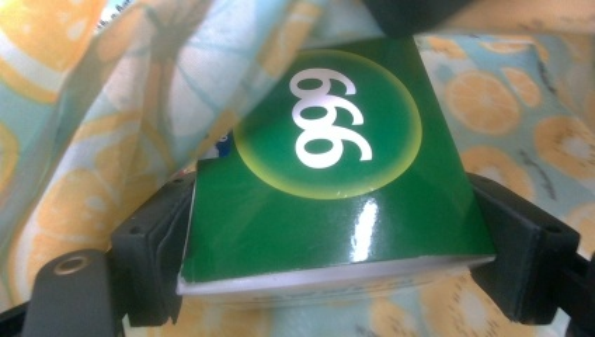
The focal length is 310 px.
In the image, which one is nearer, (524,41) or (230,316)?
(230,316)

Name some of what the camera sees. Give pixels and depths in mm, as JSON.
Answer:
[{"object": "glossy green box", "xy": [330, 190], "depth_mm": 68}]

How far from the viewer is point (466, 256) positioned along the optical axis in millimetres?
66

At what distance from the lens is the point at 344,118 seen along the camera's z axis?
77 millimetres

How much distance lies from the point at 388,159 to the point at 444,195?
0.61 inches

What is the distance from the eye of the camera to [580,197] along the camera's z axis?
16.8 cm

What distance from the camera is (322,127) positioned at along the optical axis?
76 millimetres

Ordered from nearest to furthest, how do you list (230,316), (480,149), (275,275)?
(275,275)
(230,316)
(480,149)

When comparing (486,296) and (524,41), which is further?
(524,41)

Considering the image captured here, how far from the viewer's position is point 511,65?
0.21 meters

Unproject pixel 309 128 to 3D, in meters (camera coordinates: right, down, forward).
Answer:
(0.003, -0.010, 0.076)

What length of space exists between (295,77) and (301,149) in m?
0.03

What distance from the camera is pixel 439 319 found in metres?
0.14

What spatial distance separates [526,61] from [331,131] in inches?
8.51

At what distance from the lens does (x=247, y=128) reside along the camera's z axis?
78mm

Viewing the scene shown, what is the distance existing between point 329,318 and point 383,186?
9.4cm

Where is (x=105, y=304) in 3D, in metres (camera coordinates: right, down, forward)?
(-0.031, 0.022, 0.049)

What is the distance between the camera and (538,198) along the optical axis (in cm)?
16.8
